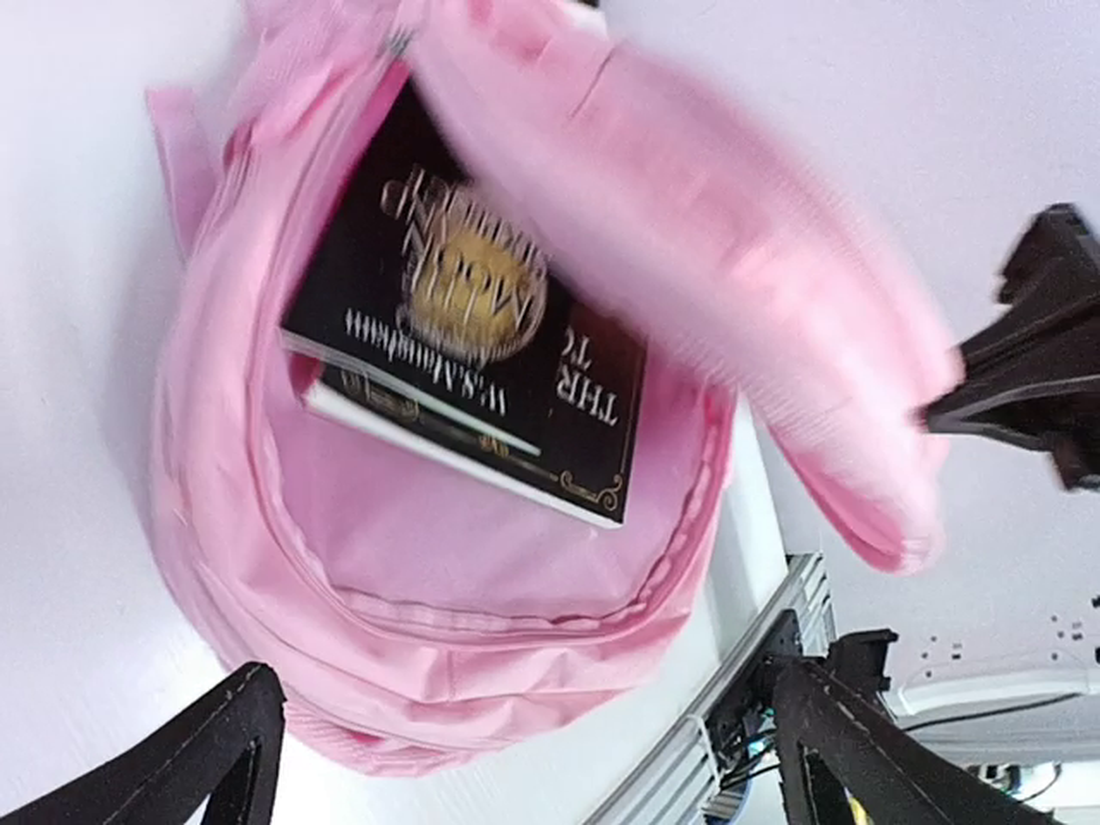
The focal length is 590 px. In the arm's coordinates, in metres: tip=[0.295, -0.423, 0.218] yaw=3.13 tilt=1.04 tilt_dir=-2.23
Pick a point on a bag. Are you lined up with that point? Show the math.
Bag: at (440, 619)
Spot straight below the gripper: (280, 634)
Gap right in the picture ~ 0.067 m
Gap up in the picture ~ 0.006 m
Picture right, in the arm's axes = (cos(yaw), sin(yaw)) = (cos(3.13), sin(3.13)) = (-1.000, 0.012)
Picture up, in the arm's axes = (-sin(yaw), cos(yaw)) = (-0.012, -1.000)
Move = gap right * picture right + gap up * picture up = 0.067 * (-1.000, 0.012) + 0.006 * (-0.012, -1.000) = (-0.067, -0.005) m
New position = tip + move = (0.295, -0.423) + (-0.067, -0.005) = (0.228, -0.428) m
Length of the move = sqrt((-0.067)**2 + (-0.005)**2) = 0.067 m
Lined up (within 0.02 m)? 0.067 >= 0.02, so no
